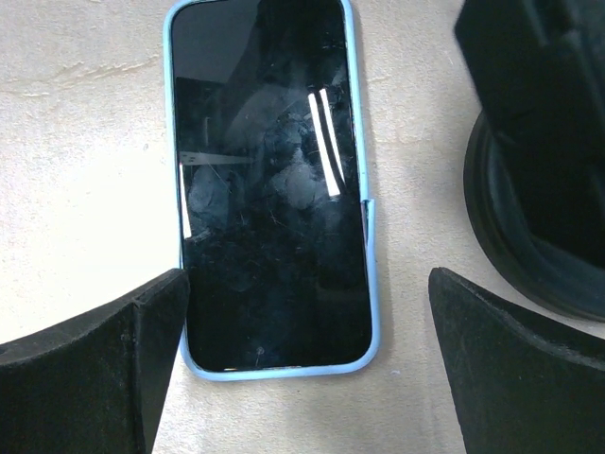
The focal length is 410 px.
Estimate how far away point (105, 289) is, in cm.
16.7
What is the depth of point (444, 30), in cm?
17.1
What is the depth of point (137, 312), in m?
0.107
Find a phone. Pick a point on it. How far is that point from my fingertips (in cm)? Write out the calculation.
Where the fingertips would meet: pixel (307, 275), depth ≈ 15.0 cm
Phone: pixel (275, 203), depth ≈ 16.5 cm
Ahead = object depth − fingertip depth = 16.5 − 15.0 = 1.5 cm
Right of the fingertips ≈ -1.3 cm
Down from the fingertips ≈ -2.7 cm
Distance = √(ahead² + right² + down²) = √(1.5² + (-1.3)² + (-2.7)²) = 3.4 cm
